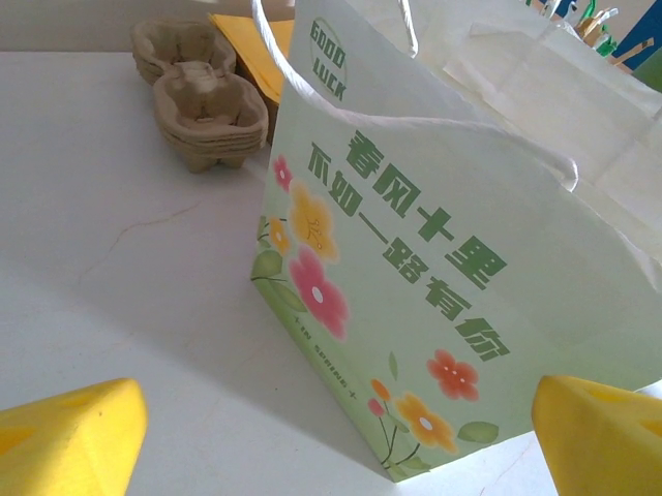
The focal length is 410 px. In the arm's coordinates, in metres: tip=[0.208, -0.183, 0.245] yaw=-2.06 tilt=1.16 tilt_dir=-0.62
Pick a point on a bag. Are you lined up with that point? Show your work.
Bag: at (434, 259)
Spot straight below the gripper: below the image
Offset right in the image ~ 0.053 m
Offset up in the image ~ 0.075 m
Image right, in the arm's axes = (cos(yaw), sin(yaw)) = (cos(-2.06), sin(-2.06)) = (-0.470, -0.883)
Image up, in the arm's axes = (-sin(yaw), cos(yaw)) = (0.883, -0.470)
Move = offset right * image right + offset up * image up = 0.053 * (-0.470, -0.883) + 0.075 * (0.883, -0.470) = (0.041, -0.082) m
Target = tip + move = (0.208, -0.183) + (0.041, -0.082) = (0.249, -0.265) m
Distance to move = sqrt(0.041**2 + (-0.082)**2) = 0.092 m
Lined up (within 0.02 m)? 0.092 >= 0.02, so no
